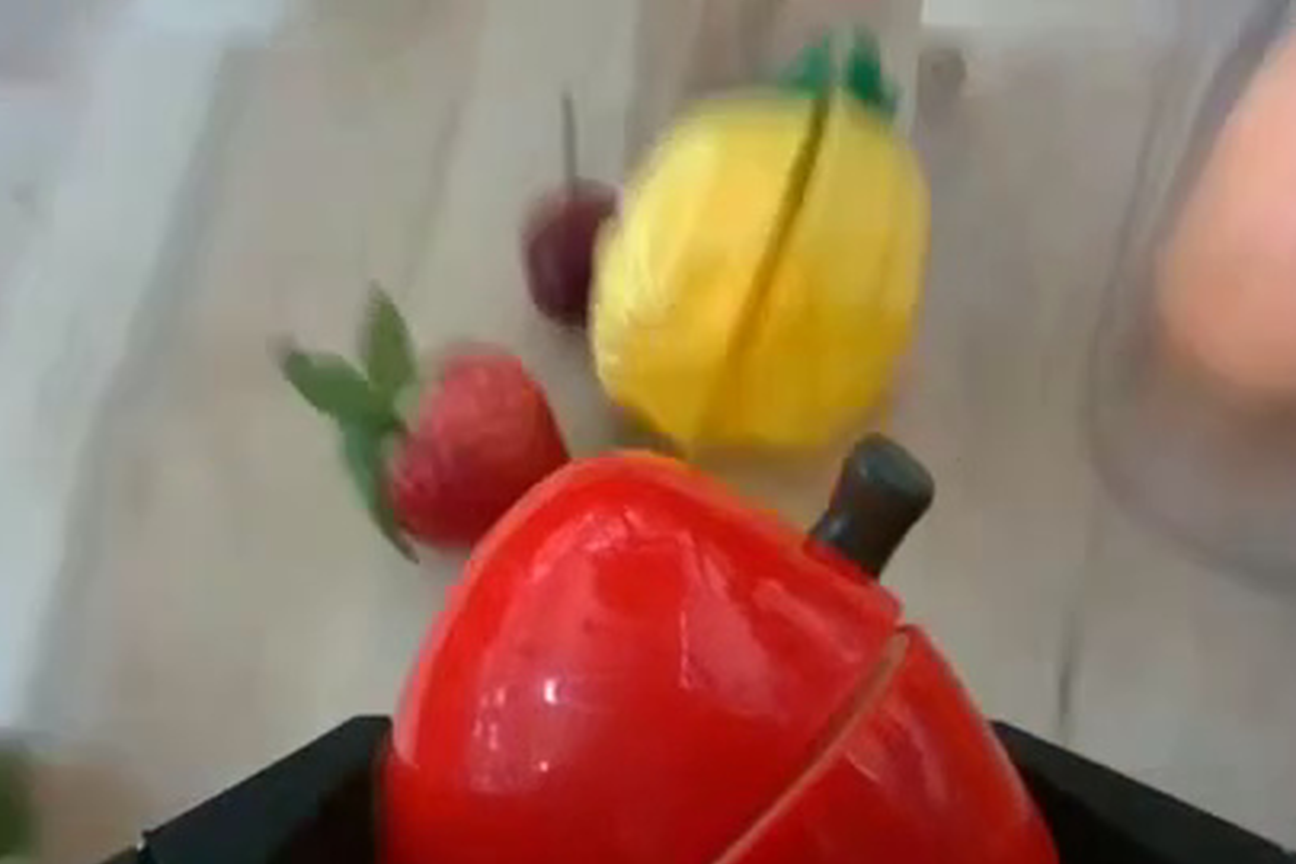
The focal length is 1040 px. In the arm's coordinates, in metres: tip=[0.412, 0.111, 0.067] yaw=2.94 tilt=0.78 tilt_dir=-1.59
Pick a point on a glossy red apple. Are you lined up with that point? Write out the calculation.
Glossy red apple: pixel (718, 811)
Where the gripper would land if it went straight down: (677, 763)
Gap right in the image ≈ 0.006 m
Gap up in the image ≈ -0.013 m
Image right, in the arm's axes = (cos(yaw), sin(yaw)) = (cos(2.94), sin(2.94)) = (-0.980, 0.200)
Image up, in the arm's axes = (-sin(yaw), cos(yaw)) = (-0.200, -0.980)
Move = gap right × image right + gap up × image up = 0.006 × (-0.980, 0.200) + (-0.013) × (-0.200, -0.980) = (-0.003, 0.014) m
New position = tip + move = (0.412, 0.111) + (-0.003, 0.014) = (0.409, 0.125) m
Length of the move = √((-0.003)² + 0.014²) = 0.014 m
Lined up (within 0.02 m)? 0.014 < 0.02, so yes
